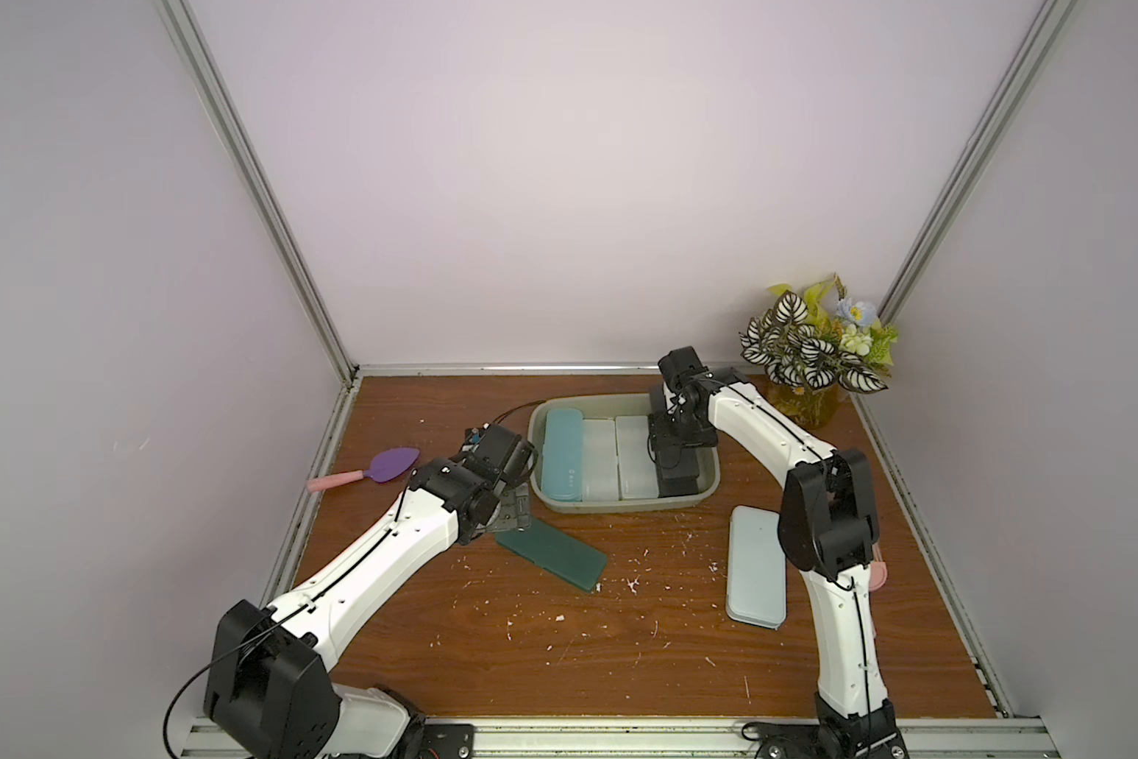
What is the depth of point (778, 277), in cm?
108.8
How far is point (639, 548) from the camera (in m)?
0.952
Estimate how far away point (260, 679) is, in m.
0.448
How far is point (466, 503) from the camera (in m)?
0.560
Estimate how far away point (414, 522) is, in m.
0.526
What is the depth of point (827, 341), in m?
0.889
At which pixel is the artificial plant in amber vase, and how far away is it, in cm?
(813, 345), 88.9 cm
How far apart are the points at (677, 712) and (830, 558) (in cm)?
37.0
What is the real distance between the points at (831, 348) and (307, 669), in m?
0.851
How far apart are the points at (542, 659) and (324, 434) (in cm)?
70.6
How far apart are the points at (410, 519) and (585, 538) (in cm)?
49.0
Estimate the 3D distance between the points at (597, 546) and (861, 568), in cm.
44.6
